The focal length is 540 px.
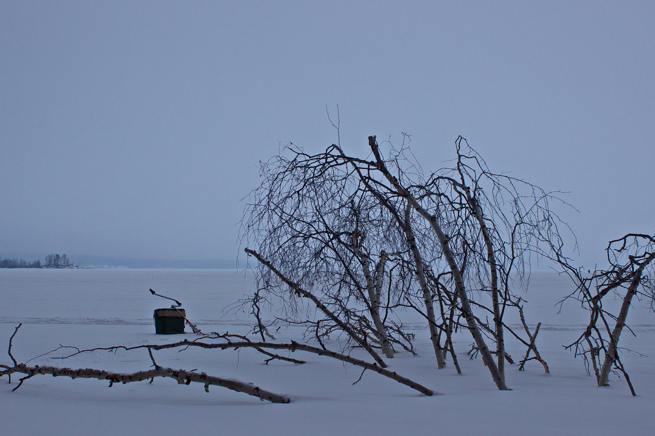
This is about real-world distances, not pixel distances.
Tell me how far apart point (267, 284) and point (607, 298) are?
82.7 ft

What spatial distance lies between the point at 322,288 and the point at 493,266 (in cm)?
291

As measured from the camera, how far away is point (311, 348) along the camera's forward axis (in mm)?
4595

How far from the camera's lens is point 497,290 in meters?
4.88

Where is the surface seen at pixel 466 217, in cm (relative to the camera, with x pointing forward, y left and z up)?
(480, -122, 1)

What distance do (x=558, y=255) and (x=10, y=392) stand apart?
4.94 meters

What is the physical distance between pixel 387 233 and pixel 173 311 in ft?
22.5

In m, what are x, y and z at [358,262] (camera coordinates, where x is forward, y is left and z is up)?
(7.08, -0.40, -0.58)

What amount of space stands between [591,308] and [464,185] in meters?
1.95

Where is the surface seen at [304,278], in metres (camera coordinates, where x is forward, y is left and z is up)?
(6.54, 0.28, -0.73)

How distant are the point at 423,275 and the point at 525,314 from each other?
14041 mm

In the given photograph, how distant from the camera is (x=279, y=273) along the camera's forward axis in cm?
575

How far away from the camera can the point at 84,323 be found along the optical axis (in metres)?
14.0

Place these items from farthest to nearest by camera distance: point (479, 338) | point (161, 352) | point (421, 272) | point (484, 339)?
point (484, 339) > point (161, 352) > point (421, 272) > point (479, 338)

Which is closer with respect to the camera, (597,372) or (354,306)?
(597,372)

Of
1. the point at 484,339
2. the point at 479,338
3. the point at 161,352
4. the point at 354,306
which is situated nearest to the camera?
the point at 479,338

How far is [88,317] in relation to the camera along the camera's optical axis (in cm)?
1601

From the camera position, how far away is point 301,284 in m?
6.72

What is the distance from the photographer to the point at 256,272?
22.4 ft

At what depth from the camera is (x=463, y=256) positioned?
5.11 m

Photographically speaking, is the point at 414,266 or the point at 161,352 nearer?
the point at 414,266

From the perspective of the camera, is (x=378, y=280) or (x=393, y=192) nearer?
(x=393, y=192)

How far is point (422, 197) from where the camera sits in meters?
4.89
